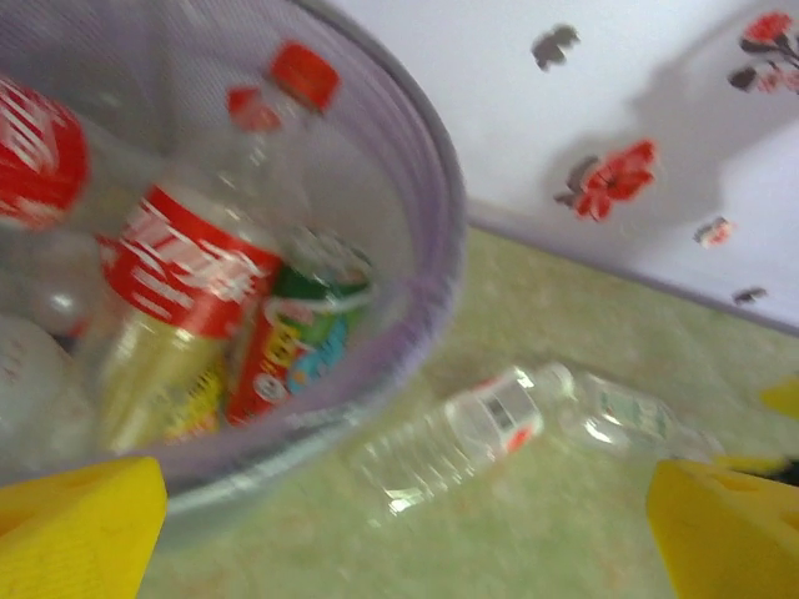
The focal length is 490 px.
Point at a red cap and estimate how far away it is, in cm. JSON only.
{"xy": [297, 69], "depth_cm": 20.4}
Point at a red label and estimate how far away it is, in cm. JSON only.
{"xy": [179, 268], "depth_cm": 20.1}
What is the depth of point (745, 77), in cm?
44.1
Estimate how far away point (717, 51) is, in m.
0.427
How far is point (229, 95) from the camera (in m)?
0.277
